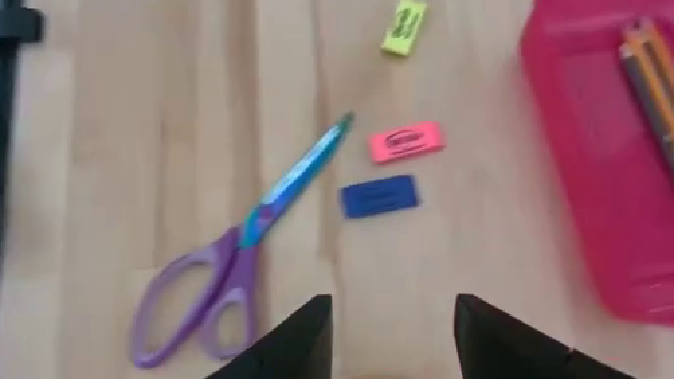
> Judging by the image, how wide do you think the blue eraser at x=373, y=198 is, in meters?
0.022 m
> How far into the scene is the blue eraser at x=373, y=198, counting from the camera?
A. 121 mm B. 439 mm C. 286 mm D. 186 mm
C
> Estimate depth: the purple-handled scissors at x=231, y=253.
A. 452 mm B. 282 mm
B
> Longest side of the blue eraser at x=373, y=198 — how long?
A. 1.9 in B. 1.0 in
A
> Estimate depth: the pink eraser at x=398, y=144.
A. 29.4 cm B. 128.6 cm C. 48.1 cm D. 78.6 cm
A
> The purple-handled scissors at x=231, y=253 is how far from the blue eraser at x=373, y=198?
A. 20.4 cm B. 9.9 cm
B
